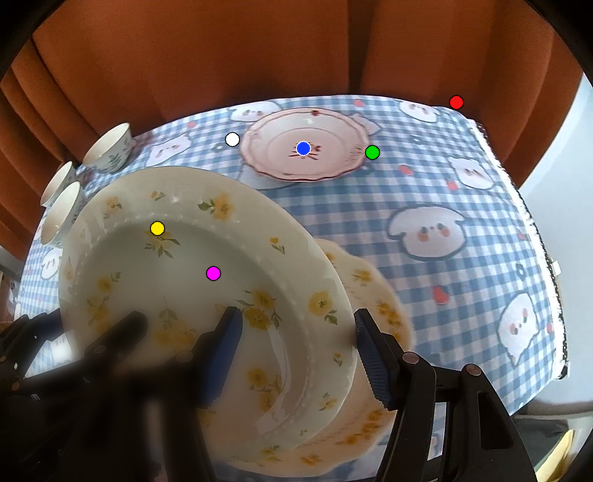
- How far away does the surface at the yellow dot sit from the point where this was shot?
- About 9.2 cm.
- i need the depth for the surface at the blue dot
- About 29.2 cm.
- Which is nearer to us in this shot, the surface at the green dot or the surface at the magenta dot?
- The surface at the magenta dot.
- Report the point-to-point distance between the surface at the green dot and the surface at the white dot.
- About 22.0 cm.
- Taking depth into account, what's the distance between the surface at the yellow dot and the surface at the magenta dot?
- About 3.6 cm.
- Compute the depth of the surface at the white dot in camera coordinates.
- About 32.6 cm.
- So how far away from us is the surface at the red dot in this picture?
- About 33.6 cm.
